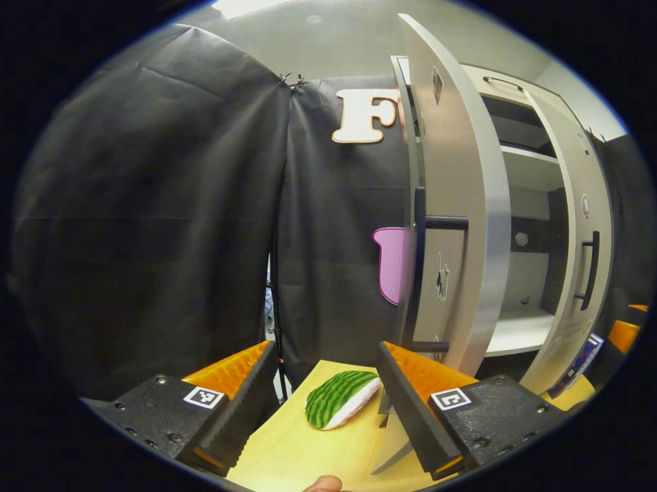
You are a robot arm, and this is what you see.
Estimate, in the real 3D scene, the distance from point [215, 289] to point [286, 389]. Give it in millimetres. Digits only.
755
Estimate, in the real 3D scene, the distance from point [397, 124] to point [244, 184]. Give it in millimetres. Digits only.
554
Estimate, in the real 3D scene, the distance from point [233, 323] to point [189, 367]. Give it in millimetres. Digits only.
202
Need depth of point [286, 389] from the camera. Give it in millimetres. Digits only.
831
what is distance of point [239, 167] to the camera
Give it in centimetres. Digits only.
53.2
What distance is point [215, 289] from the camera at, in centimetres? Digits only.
48.7
